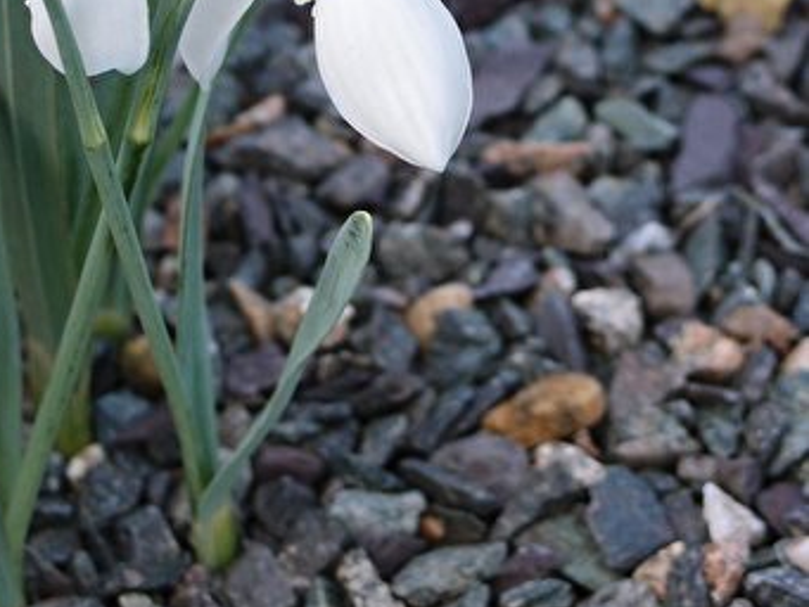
What's the distance from my viewpoint to the leaf blade @ (15, 58)?
=> 39.4 cm
What's the distance from my viewpoint to the gray pebble @ (447, 572)?
=> 41.8 cm
What's the distance from my viewpoint to the small dark rock @ (627, 518)?
=> 42.5 cm
What's the distance from my viewpoint to the brown pebble @ (549, 409)?
=> 43.8 cm
What's the distance from my viewpoint to the spot at pixel (805, 366)?
=> 44.3 cm
What's the distance from my viewpoint to the spot at pixel (727, 110)?
=> 48.8 cm
Straight-line distance, the gray pebble @ (447, 572) to the small dark rock @ (627, 518)?
=> 2.5 cm
